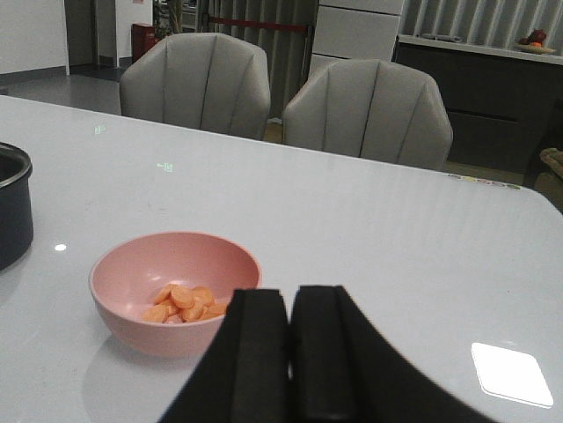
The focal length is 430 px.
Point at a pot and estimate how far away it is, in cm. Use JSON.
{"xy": [16, 224], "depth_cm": 41.4}
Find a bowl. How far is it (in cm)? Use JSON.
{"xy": [134, 270], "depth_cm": 38.6}
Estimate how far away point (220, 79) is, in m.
1.388
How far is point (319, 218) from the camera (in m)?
0.615
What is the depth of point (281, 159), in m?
0.838
